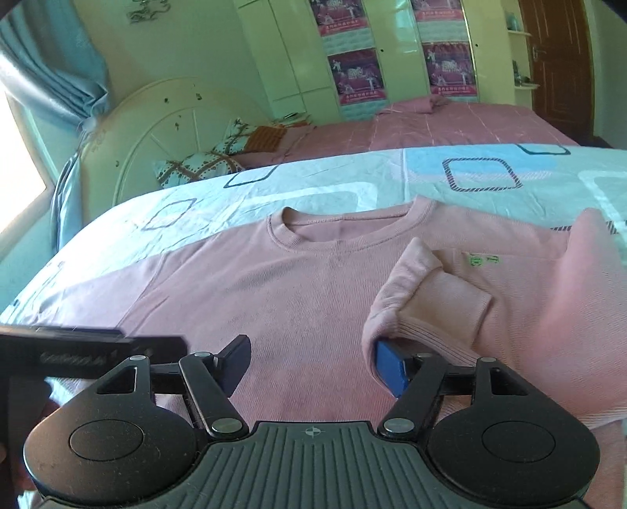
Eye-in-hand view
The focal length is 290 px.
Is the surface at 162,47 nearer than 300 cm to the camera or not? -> Yes.
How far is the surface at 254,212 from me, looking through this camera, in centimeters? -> 43.1 cm.
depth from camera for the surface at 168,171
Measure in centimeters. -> 123.7 cm.
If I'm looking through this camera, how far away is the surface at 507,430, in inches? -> 1.9 in.
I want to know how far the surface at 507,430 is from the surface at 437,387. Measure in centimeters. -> 2.6 cm.
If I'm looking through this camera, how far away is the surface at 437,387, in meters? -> 0.072 m.
